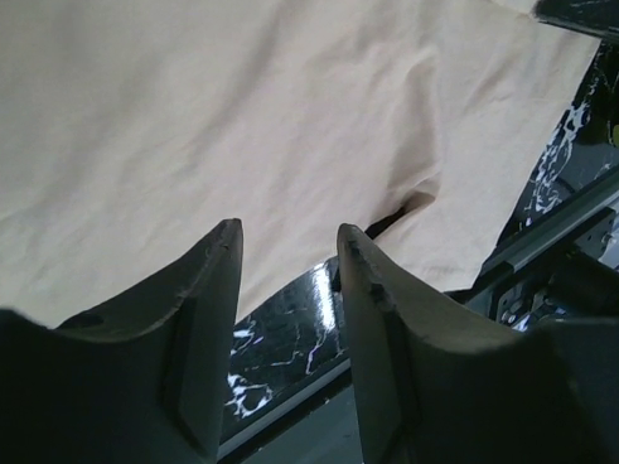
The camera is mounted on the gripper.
Input: how far forward must the claw go to be level with the tan cloth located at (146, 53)
A rough figure will do.
Output: ~8 centimetres.
Input: Is the robot's tool lined up with the tan cloth, allowing 3.4 centimetres of error?
Output: No.
